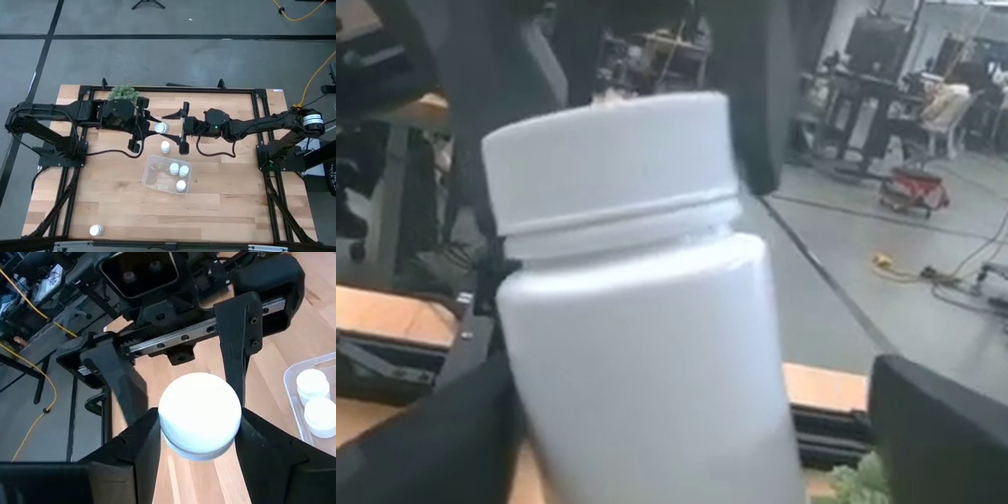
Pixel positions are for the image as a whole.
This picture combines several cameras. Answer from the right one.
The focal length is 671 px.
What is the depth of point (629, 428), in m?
0.090
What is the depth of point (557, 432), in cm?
9.4
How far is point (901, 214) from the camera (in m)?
4.560
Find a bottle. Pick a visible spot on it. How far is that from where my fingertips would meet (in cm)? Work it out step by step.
Where the fingertips would meet: pixel (705, 397), depth ≈ 10.9 cm
Bottle: pixel (640, 372), depth ≈ 8.8 cm
Forward = object depth - fingertip depth = 8.8 - 10.9 = -2.1 cm
Right of the fingertips ≈ -1.1 cm
Down from the fingertips ≈ -0.7 cm
Straight-line distance = sqrt(forward^2 + right^2 + down^2) = sqrt((-2.1)^2 + (-1.1)^2 + (-0.7)^2) = 2.5 cm
